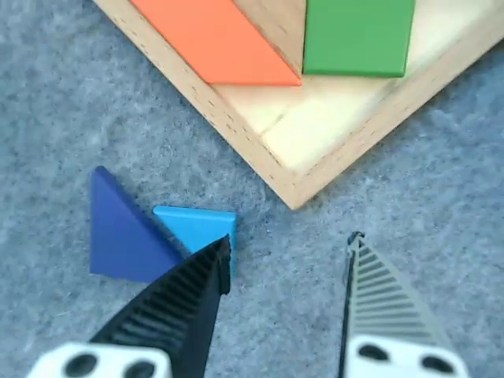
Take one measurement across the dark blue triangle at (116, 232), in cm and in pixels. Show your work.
Actual span ~ 3.1 cm
Endpoints: (89, 256), (142, 211)
Span in the image = sqrt((142 - 89)**2 + (256 - 211)**2) = 70 px
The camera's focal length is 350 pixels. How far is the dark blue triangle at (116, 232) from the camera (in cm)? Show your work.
Distance from the camera = focal length * actual span / span in the image = 350 * 3.1 / 70 = 15.5 cm
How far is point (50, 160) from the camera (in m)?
0.151
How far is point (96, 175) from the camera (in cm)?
14.3
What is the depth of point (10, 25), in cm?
13.7
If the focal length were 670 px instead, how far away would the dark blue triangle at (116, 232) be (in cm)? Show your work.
Distance from the camera = focal length * actual span / span in the image = 670 * 3.1 / 70 = 29.7 cm
